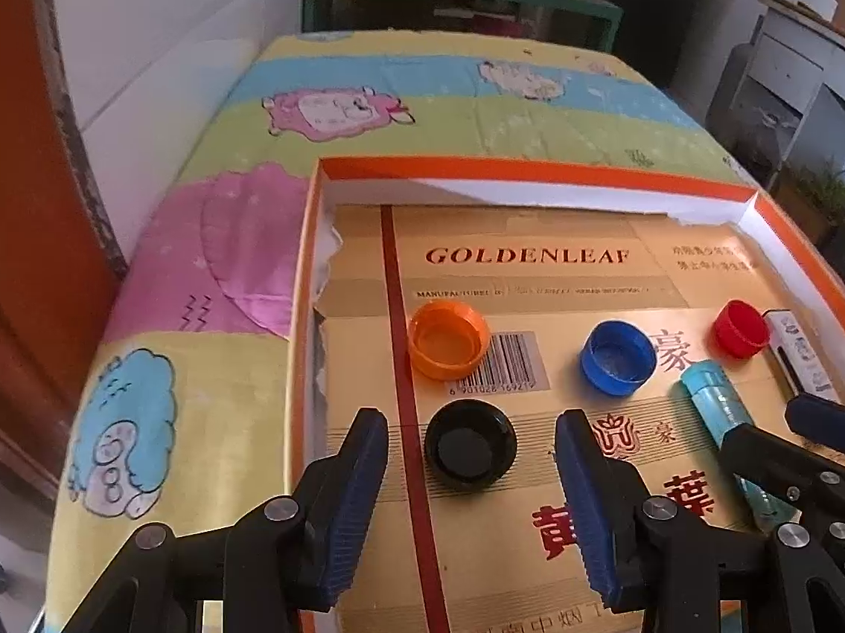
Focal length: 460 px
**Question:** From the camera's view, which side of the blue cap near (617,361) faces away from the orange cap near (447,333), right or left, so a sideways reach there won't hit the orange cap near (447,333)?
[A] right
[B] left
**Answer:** A

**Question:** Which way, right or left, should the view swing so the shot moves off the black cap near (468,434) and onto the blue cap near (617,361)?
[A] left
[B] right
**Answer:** B

